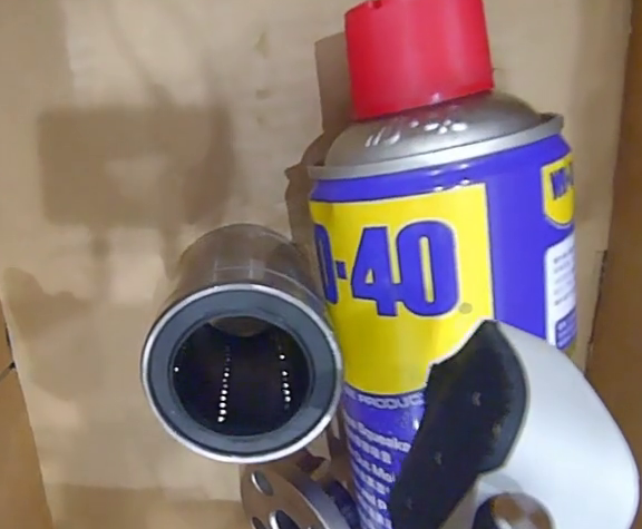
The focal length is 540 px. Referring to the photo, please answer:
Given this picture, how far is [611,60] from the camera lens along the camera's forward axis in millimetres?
190

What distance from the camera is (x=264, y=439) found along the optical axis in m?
0.135

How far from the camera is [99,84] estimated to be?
0.563 feet

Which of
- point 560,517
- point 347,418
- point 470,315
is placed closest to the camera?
point 560,517

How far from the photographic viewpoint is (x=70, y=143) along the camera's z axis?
175mm

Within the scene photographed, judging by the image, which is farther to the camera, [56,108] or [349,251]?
[56,108]

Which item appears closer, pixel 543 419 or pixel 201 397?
pixel 543 419

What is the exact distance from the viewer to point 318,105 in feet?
0.596

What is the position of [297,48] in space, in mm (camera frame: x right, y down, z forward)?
(-8, -67, 177)

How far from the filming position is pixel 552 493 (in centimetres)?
8.0

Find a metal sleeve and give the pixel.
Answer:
(240, 374)

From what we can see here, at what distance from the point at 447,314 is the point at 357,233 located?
0.029 metres

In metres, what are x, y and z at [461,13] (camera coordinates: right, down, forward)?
(0.031, -0.056, 0.135)

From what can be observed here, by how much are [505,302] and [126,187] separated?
124 millimetres

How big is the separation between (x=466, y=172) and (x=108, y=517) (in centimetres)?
20.1

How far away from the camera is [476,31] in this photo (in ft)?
0.452

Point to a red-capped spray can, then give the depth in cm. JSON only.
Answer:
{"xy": [441, 219], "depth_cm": 13.1}

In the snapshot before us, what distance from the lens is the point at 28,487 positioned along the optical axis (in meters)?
0.193

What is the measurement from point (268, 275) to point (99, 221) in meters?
0.084
